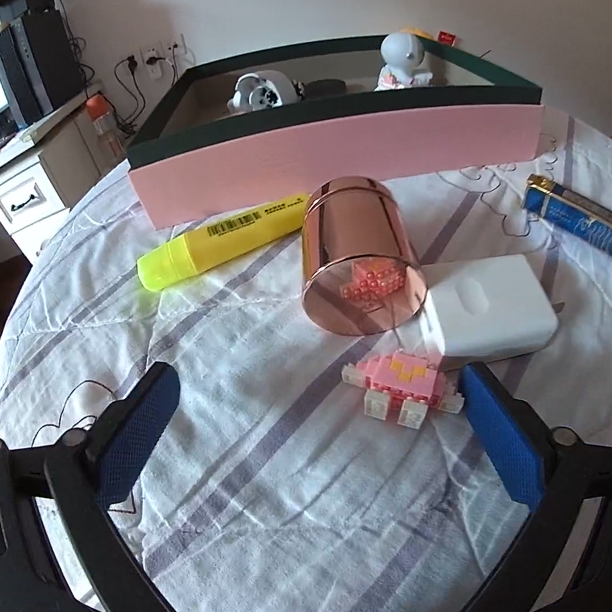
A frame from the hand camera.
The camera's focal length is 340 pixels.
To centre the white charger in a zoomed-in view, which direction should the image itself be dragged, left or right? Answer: left
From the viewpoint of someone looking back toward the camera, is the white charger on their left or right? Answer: left
